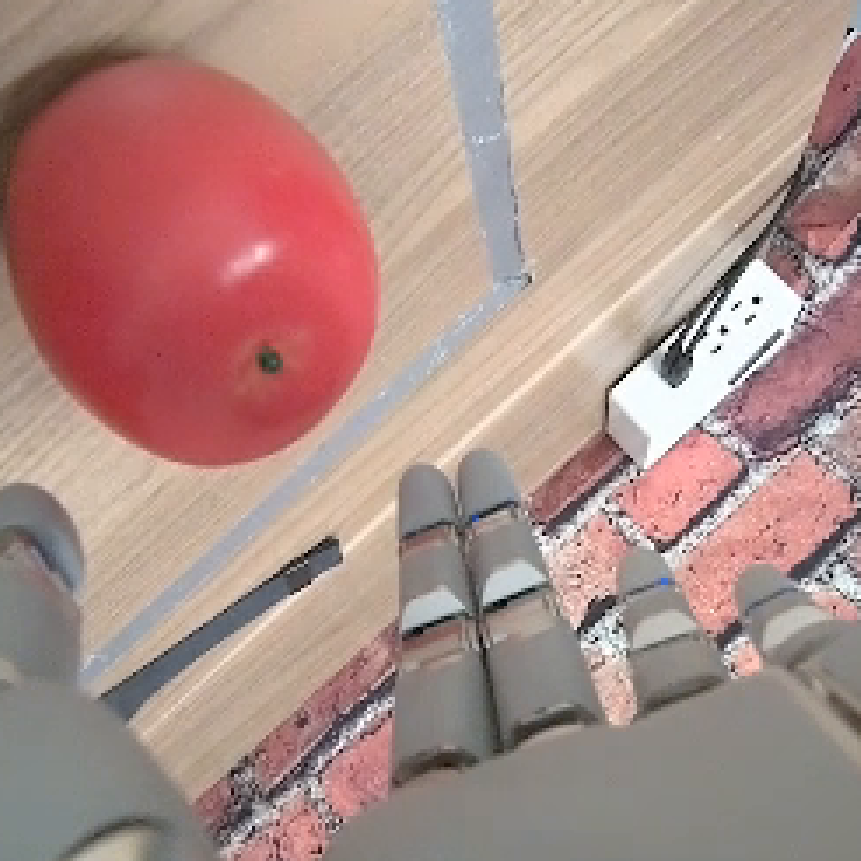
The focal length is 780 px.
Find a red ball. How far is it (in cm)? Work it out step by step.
Pixel: (194, 257)
Endpoints: (63, 385), (310, 137)
Span in pixels = sqrt((310 - 63)**2 + (385 - 137)**2) = 350 px
True span ~ 6.8 cm
Depth = focal length * true span / span in pixels = 780 * 6.8 / 350 = 15.2 cm
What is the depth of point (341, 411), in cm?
33.3
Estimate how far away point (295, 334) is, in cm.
15.8
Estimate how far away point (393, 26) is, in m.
0.209
